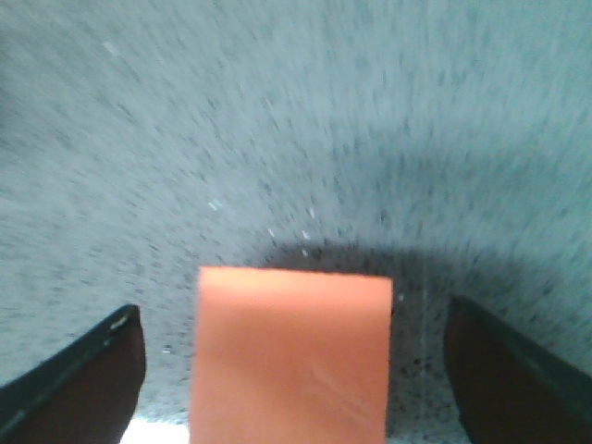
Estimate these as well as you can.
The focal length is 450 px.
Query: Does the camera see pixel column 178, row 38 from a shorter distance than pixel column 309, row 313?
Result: no
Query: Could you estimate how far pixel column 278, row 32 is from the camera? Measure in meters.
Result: 0.226
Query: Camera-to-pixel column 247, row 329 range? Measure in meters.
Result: 0.137
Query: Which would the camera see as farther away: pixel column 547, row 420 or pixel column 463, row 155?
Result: pixel column 463, row 155
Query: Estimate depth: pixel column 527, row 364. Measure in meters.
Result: 0.082
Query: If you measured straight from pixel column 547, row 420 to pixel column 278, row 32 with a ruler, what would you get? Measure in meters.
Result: 0.201
